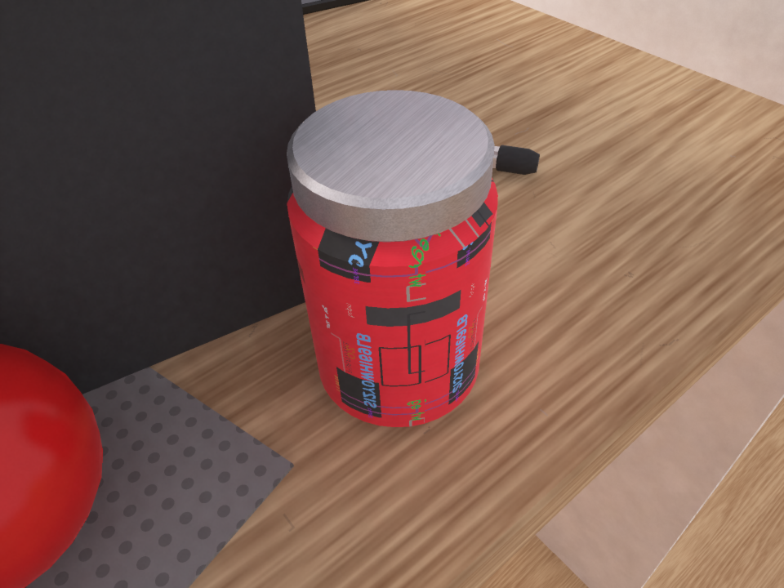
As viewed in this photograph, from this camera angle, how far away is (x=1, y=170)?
182mm

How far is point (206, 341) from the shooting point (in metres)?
0.266

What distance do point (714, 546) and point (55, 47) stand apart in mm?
1288

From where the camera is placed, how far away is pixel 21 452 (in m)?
0.166

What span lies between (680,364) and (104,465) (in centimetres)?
22.7

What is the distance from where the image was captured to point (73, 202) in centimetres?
19.8

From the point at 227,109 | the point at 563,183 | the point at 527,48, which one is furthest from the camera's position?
the point at 527,48

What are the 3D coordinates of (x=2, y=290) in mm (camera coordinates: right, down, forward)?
(-129, -1, 205)

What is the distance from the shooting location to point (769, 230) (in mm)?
308

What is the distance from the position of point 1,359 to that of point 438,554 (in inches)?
5.77

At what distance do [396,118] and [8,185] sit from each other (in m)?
0.118

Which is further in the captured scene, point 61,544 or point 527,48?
point 527,48

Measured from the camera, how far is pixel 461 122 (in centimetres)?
18.4

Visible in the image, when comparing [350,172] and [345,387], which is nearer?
[350,172]

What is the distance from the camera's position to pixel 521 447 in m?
0.230

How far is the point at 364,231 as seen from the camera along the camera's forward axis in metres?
0.166

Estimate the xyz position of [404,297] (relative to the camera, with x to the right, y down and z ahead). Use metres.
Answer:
(0.004, 0.001, 0.180)

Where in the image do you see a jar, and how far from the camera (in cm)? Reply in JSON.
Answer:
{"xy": [394, 250], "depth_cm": 17.1}
